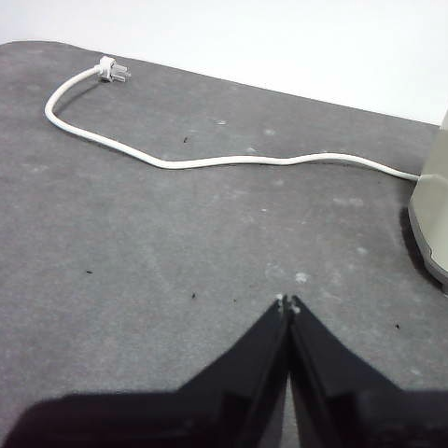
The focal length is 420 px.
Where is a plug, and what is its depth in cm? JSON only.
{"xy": [111, 72], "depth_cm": 60.9}
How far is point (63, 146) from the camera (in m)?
0.446
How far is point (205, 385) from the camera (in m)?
0.081
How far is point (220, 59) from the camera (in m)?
0.741
